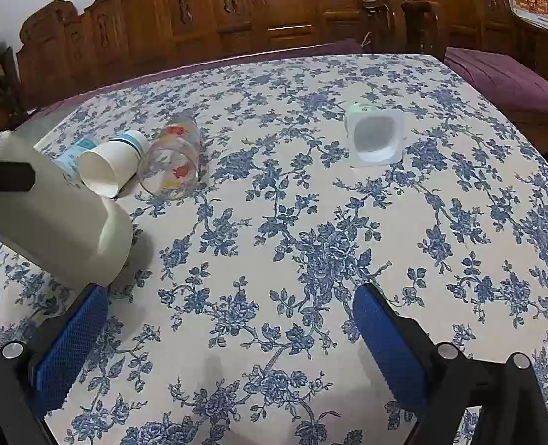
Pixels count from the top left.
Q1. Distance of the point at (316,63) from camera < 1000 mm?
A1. Yes

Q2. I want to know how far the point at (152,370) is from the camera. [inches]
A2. 7.3 in

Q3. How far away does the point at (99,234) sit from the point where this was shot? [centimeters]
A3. 19.6 cm

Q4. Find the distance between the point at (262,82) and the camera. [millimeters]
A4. 558 mm

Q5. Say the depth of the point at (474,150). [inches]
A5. 12.4 in

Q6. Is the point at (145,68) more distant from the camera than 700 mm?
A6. Yes

